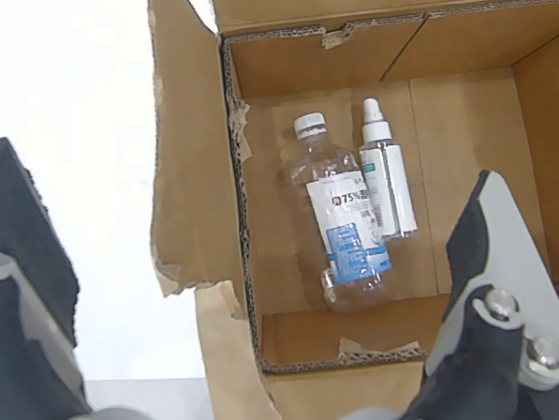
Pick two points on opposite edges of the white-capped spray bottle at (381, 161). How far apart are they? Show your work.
Physical size ≈ 13.7 cm
Opposite edges: (368, 98), (398, 236)
Apparent size = √((398 − 368)² + (236 − 98)²) = 141 px
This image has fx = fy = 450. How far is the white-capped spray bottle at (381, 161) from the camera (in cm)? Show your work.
Depth = focal length × physical size / apparent size = 450 × 13.7 / 141 = 43.7 cm
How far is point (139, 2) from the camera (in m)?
0.50
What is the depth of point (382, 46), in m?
0.37
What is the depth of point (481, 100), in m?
0.46
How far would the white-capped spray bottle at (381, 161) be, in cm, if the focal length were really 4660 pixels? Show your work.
Depth = focal length × physical size / apparent size = 4660 × 13.7 / 141 = 452.8 cm
